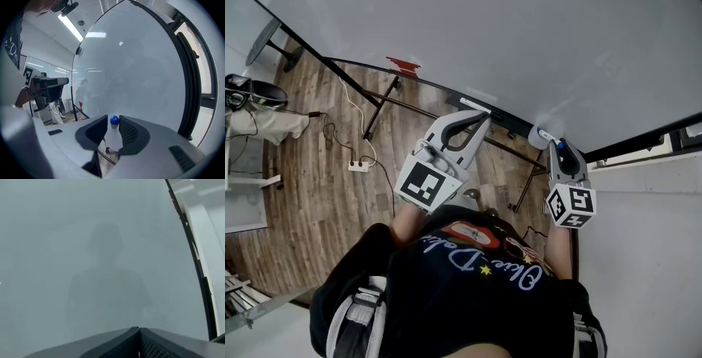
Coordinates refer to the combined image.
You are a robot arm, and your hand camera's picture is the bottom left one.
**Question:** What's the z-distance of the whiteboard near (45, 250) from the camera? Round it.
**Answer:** roughly 9 inches

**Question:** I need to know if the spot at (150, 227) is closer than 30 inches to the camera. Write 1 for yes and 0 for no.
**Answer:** 1

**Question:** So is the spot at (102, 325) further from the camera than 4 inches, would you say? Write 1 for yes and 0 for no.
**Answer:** 1

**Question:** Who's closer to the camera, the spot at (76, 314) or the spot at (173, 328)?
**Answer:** the spot at (76, 314)

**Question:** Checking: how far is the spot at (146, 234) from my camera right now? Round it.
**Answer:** roughly 12 inches

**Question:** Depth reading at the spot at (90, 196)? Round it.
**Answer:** roughly 12 inches

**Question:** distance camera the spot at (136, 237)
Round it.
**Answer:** roughly 12 inches

